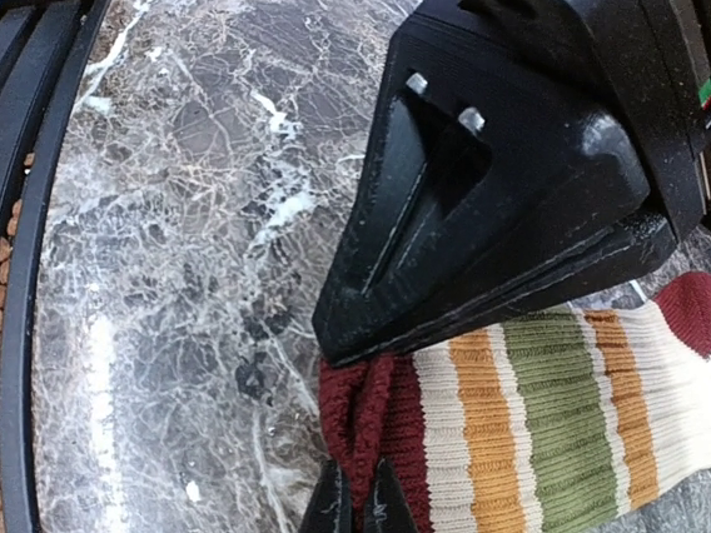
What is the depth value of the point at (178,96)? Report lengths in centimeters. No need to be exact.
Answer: 15 centimeters.
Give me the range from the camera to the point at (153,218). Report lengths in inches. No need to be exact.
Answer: 5 inches.
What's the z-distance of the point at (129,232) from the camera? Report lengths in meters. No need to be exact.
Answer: 0.12 meters.
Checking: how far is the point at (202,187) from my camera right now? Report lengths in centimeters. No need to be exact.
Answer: 13 centimeters.
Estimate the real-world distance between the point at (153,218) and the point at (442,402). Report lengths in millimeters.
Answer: 101 millimeters.
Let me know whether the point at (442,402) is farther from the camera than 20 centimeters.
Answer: No.
